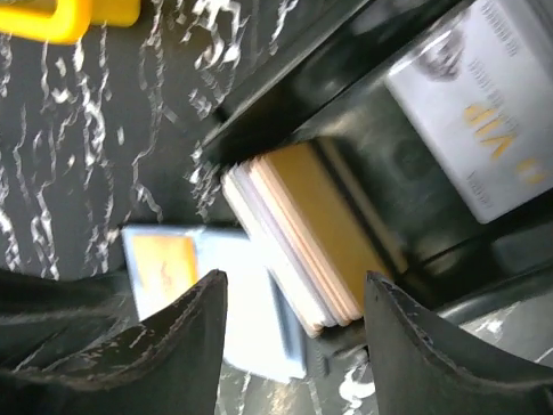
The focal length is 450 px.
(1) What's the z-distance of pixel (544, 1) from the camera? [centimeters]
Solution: about 18.4 cm
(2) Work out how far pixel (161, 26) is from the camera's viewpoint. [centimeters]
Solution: about 28.1 cm
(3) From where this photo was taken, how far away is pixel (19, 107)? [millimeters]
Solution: about 364 mm
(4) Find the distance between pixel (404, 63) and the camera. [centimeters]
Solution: about 21.4 cm
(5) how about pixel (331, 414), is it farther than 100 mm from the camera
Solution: yes
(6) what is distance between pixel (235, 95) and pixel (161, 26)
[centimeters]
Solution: about 14.2 cm
